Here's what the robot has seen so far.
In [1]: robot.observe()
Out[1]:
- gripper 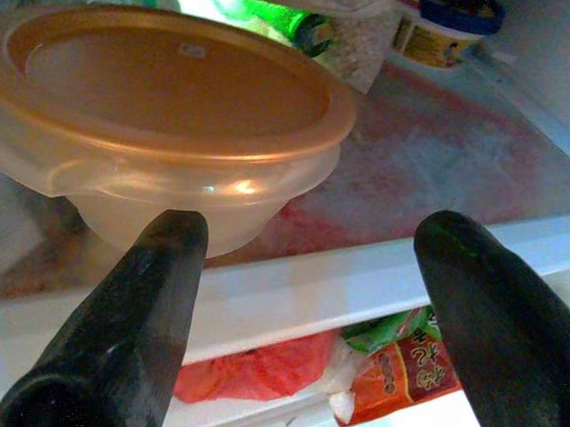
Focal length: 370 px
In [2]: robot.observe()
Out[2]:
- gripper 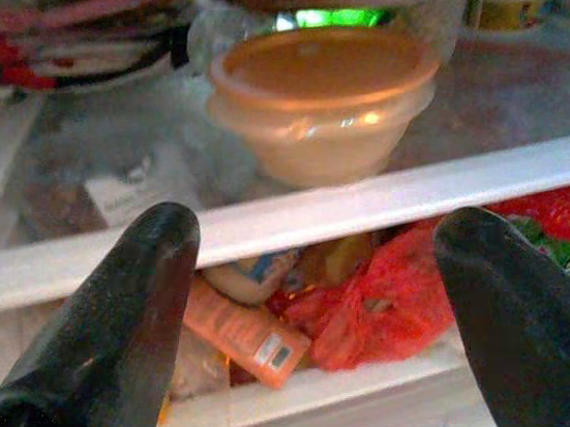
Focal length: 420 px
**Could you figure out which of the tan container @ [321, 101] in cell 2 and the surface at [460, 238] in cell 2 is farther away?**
the tan container @ [321, 101] in cell 2

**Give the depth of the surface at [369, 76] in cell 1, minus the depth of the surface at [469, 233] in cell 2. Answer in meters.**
0.215 meters

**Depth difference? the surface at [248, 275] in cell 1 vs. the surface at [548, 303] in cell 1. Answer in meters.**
0.091 meters

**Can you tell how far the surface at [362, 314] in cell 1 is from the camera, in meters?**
0.163 meters

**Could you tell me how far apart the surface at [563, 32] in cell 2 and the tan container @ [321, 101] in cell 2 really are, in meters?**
0.339 meters

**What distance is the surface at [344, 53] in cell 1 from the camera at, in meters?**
0.295 meters

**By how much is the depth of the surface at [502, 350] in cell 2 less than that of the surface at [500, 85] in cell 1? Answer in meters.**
0.303 meters

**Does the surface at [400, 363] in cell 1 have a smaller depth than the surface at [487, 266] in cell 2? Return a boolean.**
false

